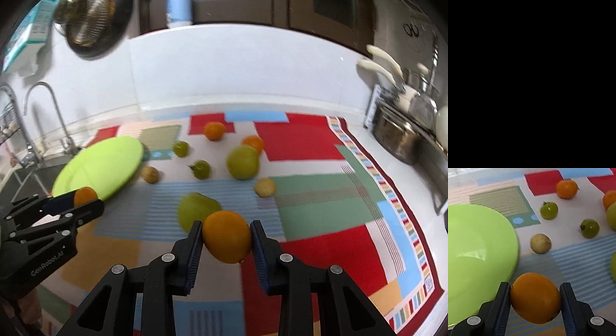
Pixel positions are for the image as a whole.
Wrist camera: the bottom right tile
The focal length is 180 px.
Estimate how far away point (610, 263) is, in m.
0.227
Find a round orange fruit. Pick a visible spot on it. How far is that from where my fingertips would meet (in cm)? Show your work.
Where the fingertips would meet: at (534, 288), depth ≈ 13.1 cm
Round orange fruit: at (536, 297), depth ≈ 10.3 cm
Forward = object depth - fingertip depth = 10.3 - 13.1 = -2.8 cm
Right of the fingertips ≈ 0.1 cm
Down from the fingertips ≈ -0.2 cm
Distance = sqrt(forward^2 + right^2 + down^2) = sqrt((-2.8)^2 + 0.1^2 + (-0.2)^2) = 2.8 cm
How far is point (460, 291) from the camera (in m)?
0.190
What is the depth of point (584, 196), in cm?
35.1
